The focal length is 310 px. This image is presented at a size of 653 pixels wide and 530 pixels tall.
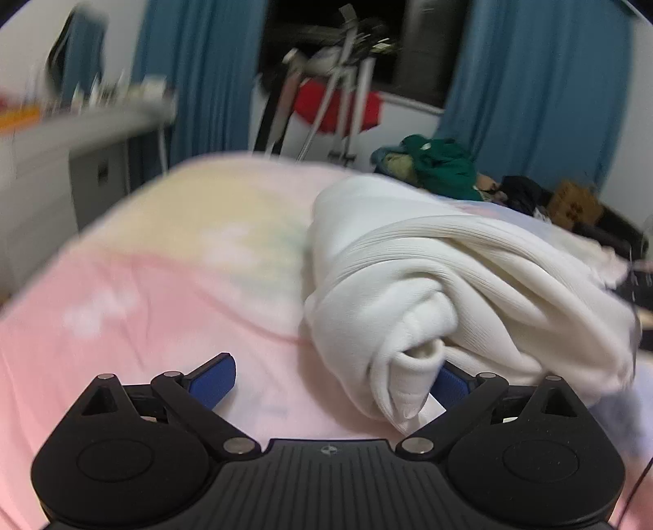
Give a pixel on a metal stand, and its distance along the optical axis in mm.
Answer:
(346, 93), 1090 mm

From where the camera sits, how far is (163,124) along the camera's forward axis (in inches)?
55.82

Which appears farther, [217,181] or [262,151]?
[262,151]

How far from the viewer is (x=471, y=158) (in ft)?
4.663

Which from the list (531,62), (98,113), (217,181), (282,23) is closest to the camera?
(217,181)

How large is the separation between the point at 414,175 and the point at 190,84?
1.414 meters

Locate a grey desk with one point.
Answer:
[73, 134]

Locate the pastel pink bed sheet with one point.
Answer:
(163,293)

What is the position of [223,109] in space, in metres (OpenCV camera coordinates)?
(-0.634, -1.006, 1.492)

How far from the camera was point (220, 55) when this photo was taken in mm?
1298

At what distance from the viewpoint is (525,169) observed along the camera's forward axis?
150.8cm

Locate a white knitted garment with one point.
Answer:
(449,269)

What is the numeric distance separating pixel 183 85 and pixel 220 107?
315mm

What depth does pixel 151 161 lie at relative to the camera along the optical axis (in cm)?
164.1

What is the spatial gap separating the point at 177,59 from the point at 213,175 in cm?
160.2

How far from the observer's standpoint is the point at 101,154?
53.09 inches

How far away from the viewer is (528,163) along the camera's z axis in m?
1.483

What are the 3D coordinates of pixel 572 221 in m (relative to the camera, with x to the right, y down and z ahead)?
(1.488, -0.366, 1.398)

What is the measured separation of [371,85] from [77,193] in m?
1.840

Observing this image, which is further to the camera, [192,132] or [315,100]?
[192,132]

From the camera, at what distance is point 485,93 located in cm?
130.2
